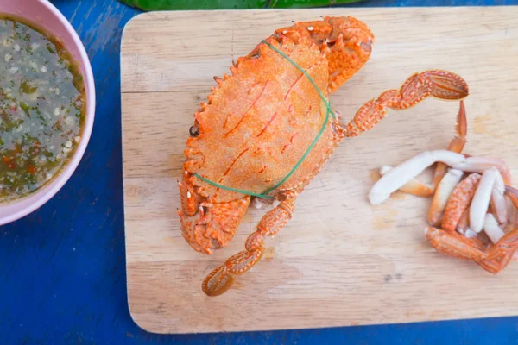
Question: does the crab shell near column 274, row 110 exceed 20 cm in distance from the camera
1) Yes
2) No
Answer: 1)

Question: Depth of the white crab meat near column 485, row 197 from the viewer?
1) 17 cm
2) 38 cm
Answer: 2)

Question: Estimate how far the crab shell near column 274, row 110 lies from the white crab meat near column 485, row 197 in the physical scene.
1) 14 cm
2) 8 cm
Answer: 1)

